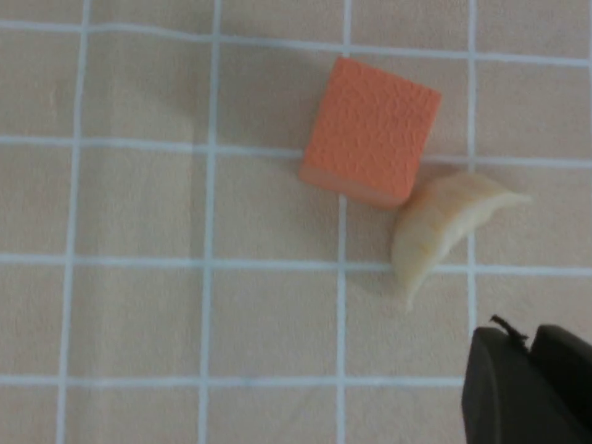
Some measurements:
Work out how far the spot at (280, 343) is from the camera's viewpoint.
20.1 centimetres from the camera.

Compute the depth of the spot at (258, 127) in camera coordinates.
About 20.9 centimetres.

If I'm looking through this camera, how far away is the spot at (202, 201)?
It's roughly 20.4 centimetres from the lens.

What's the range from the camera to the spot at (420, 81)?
That's 21.7 centimetres.

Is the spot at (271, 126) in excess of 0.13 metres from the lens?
Yes

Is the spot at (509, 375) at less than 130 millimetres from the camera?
Yes

